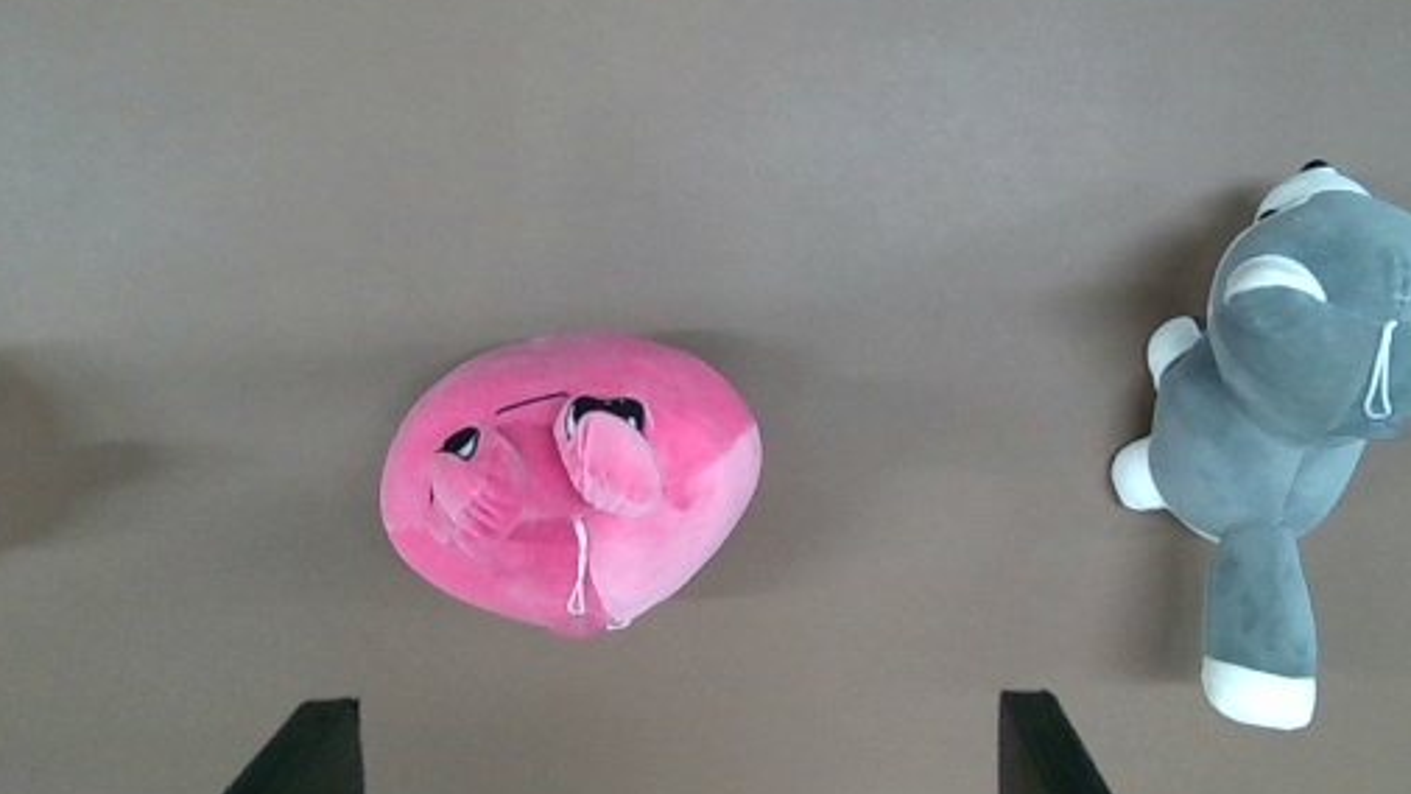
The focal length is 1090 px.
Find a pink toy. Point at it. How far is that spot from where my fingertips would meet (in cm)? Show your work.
Where the fingertips would meet: pixel (681, 714), depth: about 16.4 cm
Pink toy: pixel (563, 482), depth: about 47.0 cm
Ahead = object depth - fingertip depth = 47.0 - 16.4 = 30.6 cm
Right of the fingertips: about -7.2 cm
Down from the fingertips: about 1.0 cm
Distance = sqrt(ahead^2 + right^2 + down^2) = sqrt(30.6^2 + (-7.2)^2 + 1.0^2) = 31.5 cm
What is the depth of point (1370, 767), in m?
0.641
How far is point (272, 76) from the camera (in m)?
0.607
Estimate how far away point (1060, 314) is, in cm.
61.8
